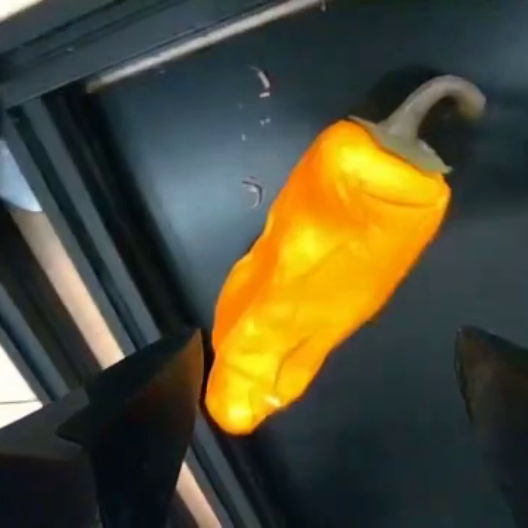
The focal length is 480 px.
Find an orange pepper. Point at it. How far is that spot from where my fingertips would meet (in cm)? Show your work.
Where the fingertips would meet: pixel (336, 351), depth ~ 11.0 cm
Orange pepper: pixel (326, 272), depth ~ 11.2 cm
Forward = object depth - fingertip depth = 11.2 - 11.0 = 0.2 cm
Right of the fingertips ~ -0.2 cm
Down from the fingertips ~ -1.8 cm
Distance = sqrt(forward**2 + right**2 + down**2) = sqrt(0.2**2 + (-0.2)**2 + (-1.8)**2) = 1.8 cm
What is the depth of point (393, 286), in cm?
11.5
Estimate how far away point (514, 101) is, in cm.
11.2
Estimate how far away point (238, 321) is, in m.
0.131
